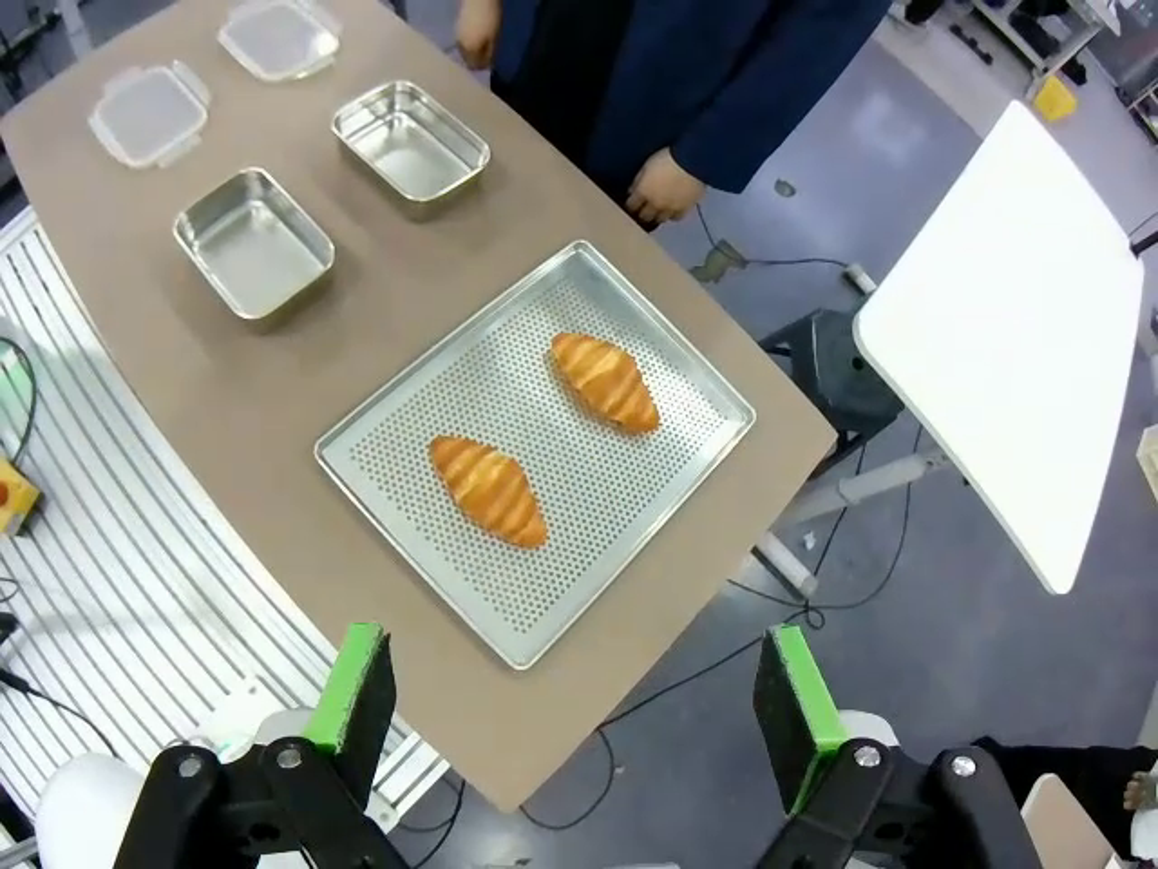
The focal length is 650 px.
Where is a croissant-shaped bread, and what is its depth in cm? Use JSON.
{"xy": [489, 484], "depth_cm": 61.8}
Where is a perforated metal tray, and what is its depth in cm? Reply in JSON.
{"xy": [489, 388], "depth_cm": 69.4}
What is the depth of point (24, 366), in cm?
67.0
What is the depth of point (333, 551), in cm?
60.8
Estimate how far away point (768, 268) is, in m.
2.01
